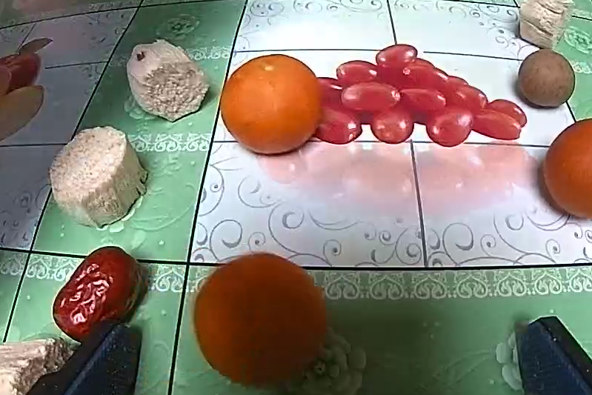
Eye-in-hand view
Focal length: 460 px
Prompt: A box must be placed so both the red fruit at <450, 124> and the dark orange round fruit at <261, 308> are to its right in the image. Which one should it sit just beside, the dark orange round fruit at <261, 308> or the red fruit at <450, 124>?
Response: the dark orange round fruit

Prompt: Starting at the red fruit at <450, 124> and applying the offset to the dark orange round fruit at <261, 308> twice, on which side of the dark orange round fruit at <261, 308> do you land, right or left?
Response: left

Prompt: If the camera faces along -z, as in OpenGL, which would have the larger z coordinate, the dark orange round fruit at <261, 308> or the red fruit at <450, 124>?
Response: the dark orange round fruit

